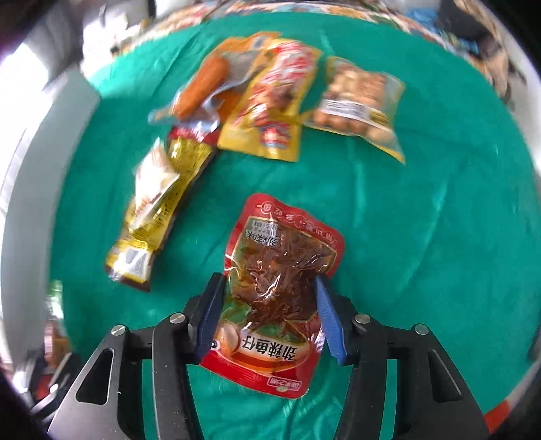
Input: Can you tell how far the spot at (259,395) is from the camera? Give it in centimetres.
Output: Around 12.1 centimetres
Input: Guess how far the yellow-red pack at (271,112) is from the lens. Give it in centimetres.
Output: Around 16.6 centimetres
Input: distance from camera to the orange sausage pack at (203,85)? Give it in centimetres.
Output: Around 17.6 centimetres
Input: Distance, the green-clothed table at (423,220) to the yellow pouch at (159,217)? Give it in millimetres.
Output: Around 216 millimetres
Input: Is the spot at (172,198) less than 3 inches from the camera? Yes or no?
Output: No
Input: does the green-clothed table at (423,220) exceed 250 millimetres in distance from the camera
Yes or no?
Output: No
